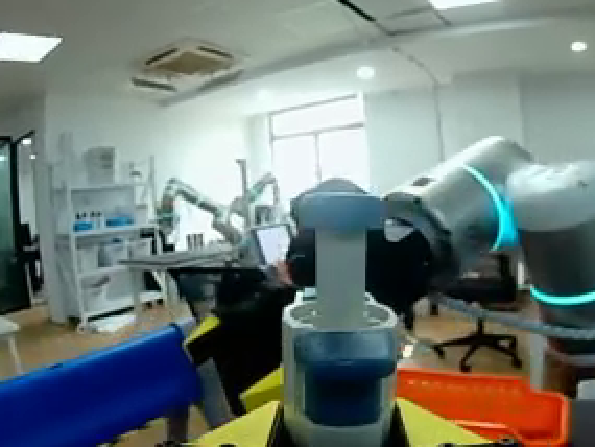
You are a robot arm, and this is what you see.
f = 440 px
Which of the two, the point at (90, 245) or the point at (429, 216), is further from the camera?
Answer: the point at (90, 245)
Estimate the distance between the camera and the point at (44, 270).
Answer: 4.42 m
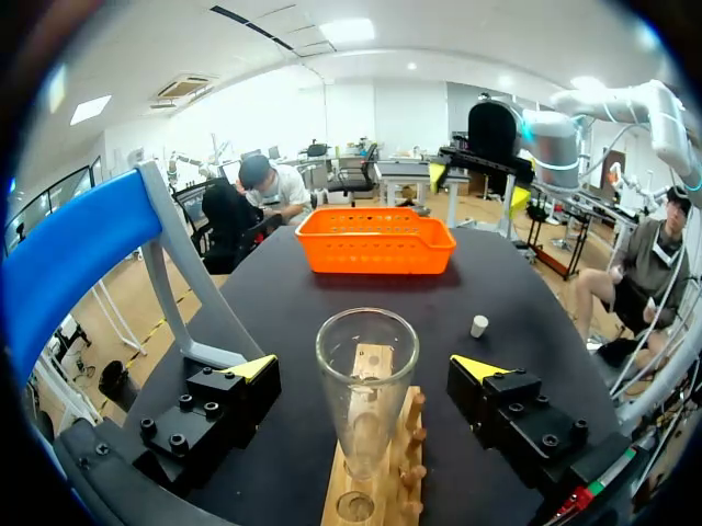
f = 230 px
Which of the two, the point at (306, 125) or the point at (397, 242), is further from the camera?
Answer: the point at (306, 125)
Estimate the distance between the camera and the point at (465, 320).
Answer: 0.33 m
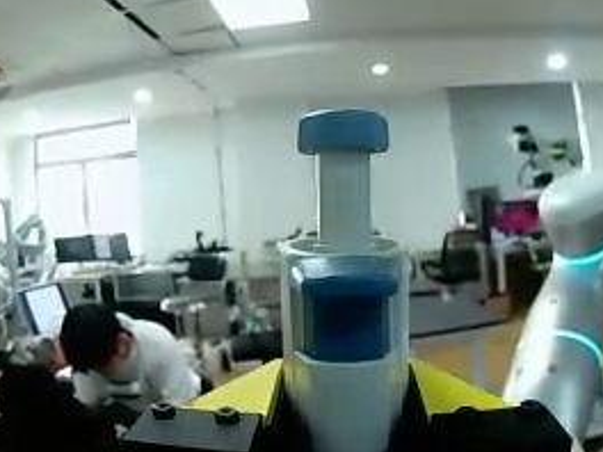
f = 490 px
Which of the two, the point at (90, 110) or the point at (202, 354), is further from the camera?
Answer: the point at (90, 110)
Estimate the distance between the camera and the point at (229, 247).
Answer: 5.28 m
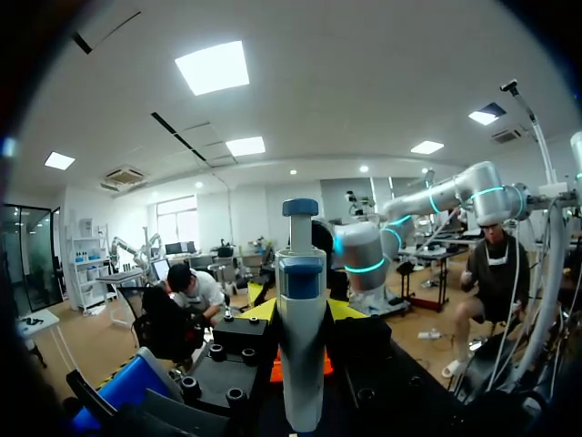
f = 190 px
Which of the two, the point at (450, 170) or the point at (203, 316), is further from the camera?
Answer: the point at (450, 170)
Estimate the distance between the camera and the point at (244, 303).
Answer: 3.10 m
